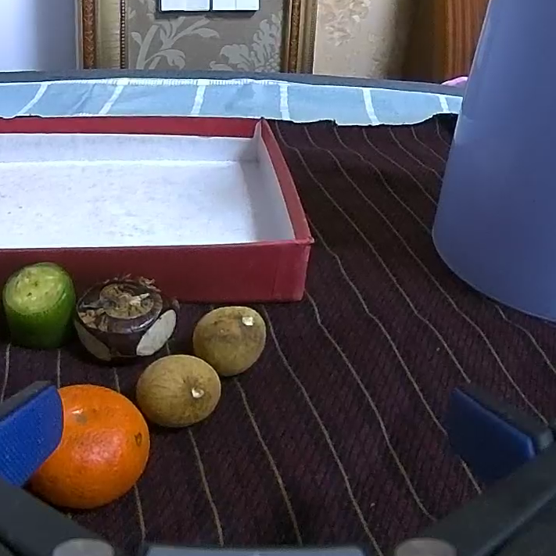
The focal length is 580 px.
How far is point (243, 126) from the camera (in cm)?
43.0
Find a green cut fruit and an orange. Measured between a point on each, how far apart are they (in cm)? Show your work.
Green cut fruit: pixel (37, 294), depth ≈ 24.1 cm
Orange: pixel (98, 460), depth ≈ 16.9 cm
Gap across the image ≈ 6.5 cm
Depth gap = 24.1 − 16.9 = 7.2 cm
Total distance = √(gap across the image² + depth gap²) = √(6.5² + 7.2²) = 9.7 cm
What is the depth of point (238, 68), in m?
1.008
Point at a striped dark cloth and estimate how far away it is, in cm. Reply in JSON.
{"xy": [323, 446], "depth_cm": 20.6}
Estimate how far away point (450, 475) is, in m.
0.194
